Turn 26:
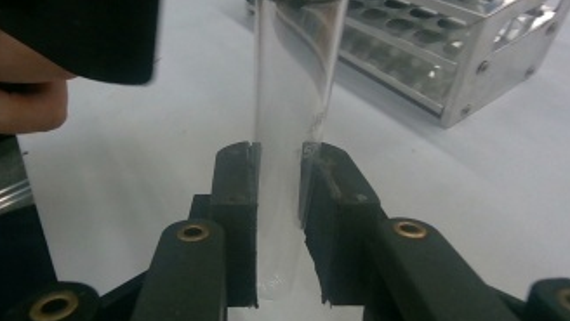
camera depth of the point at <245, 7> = 40 centimeters.
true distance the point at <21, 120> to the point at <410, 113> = 23 centimeters.
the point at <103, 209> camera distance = 22 centimeters.
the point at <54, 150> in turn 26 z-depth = 26 centimeters.
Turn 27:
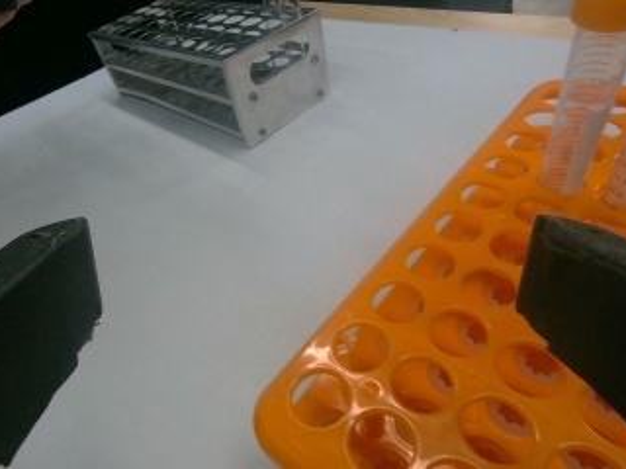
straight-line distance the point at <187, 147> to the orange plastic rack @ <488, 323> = 30 centimeters.
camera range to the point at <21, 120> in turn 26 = 14 centimeters.
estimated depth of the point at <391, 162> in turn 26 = 23 centimeters.
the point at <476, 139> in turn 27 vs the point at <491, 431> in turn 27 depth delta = 18 centimeters.
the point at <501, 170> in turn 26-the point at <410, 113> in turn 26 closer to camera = The point at <501, 170> in turn 26.
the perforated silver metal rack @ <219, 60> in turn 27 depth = 30 centimeters.
